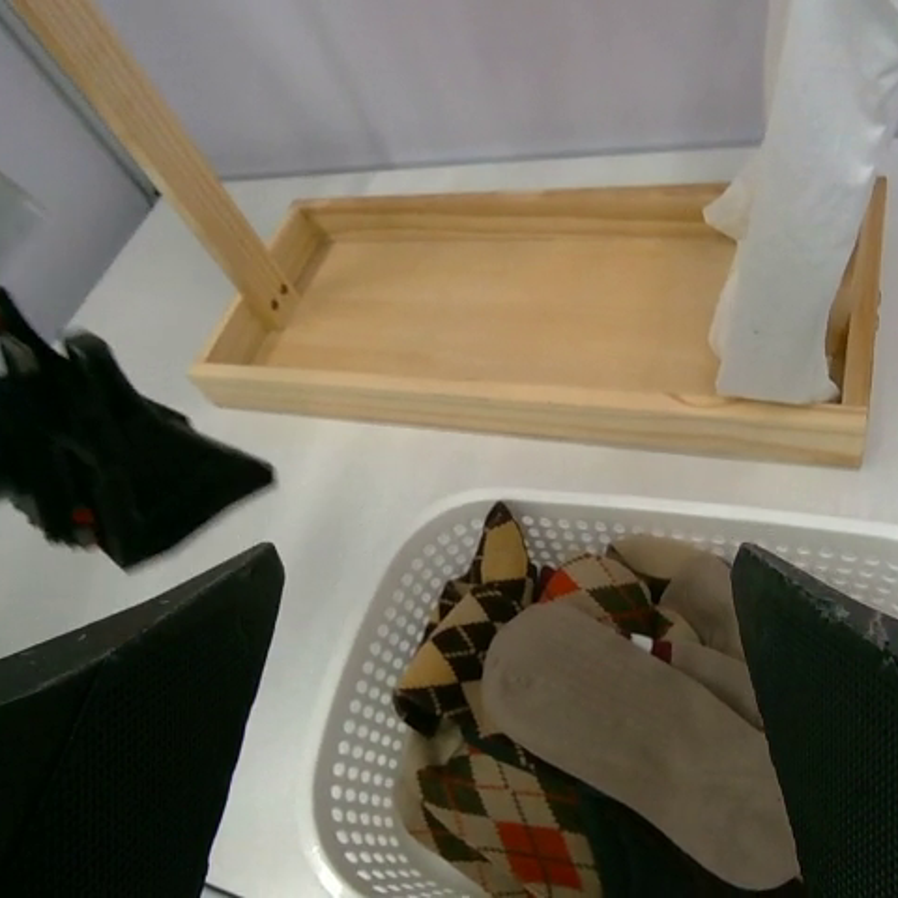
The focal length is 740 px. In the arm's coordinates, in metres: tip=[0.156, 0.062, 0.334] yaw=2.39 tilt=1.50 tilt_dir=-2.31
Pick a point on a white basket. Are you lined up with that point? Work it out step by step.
White basket: at (893, 569)
Where the gripper would land if lowered vertically: (658, 804)
Offset right in the image ≈ 0.137 m
Offset up in the image ≈ 0.104 m
Image right, in the arm's axes = (cos(yaw), sin(yaw)) = (cos(2.39), sin(2.39)) = (-0.731, 0.683)
Image up, in the arm's axes = (-sin(yaw), cos(yaw)) = (-0.683, -0.731)
Move = offset right * image right + offset up * image up = 0.137 * (-0.731, 0.683) + 0.104 * (-0.683, -0.731) = (-0.171, 0.018) m
Target = tip + move = (0.156, 0.062) + (-0.171, 0.018) = (-0.015, 0.080) m
Length of the move = sqrt((-0.171)^2 + 0.018^2) = 0.172 m
Lined up (within 0.02 m)? 0.172 >= 0.02, so no
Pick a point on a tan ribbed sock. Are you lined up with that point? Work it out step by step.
Tan ribbed sock: at (627, 724)
Where the gripper would land if lowered vertically: (658, 804)
Offset right in the image ≈ -0.010 m
Offset up in the image ≈ 0.034 m
Image right, in the arm's axes = (cos(yaw), sin(yaw)) = (cos(2.39), sin(2.39)) = (-0.731, 0.683)
Image up, in the arm's axes = (-sin(yaw), cos(yaw)) = (-0.683, -0.731)
Move = offset right * image right + offset up * image up = -0.010 * (-0.731, 0.683) + 0.034 * (-0.683, -0.731) = (-0.016, -0.032) m
Target = tip + move = (0.156, 0.062) + (-0.016, -0.032) = (0.140, 0.030) m
Length of the move = sqrt((-0.016)^2 + (-0.032)^2) = 0.036 m
Lined up (within 0.02 m)? 0.036 >= 0.02, so no
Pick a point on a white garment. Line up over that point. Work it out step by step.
White garment: at (852, 57)
Where the gripper would land if lowered vertically: (658, 804)
Offset right in the image ≈ 0.121 m
Offset up in the image ≈ 0.199 m
Image right, in the arm's axes = (cos(yaw), sin(yaw)) = (cos(2.39), sin(2.39)) = (-0.731, 0.683)
Image up, in the arm's axes = (-sin(yaw), cos(yaw)) = (-0.683, -0.731)
Move = offset right * image right + offset up * image up = 0.121 * (-0.731, 0.683) + 0.199 * (-0.683, -0.731) = (-0.224, -0.063) m
Target = tip + move = (0.156, 0.062) + (-0.224, -0.063) = (-0.068, -0.001) m
Length of the move = sqrt((-0.224)^2 + (-0.063)^2) = 0.233 m
Lined up already (within 0.02 m)? 0.233 >= 0.02, so no
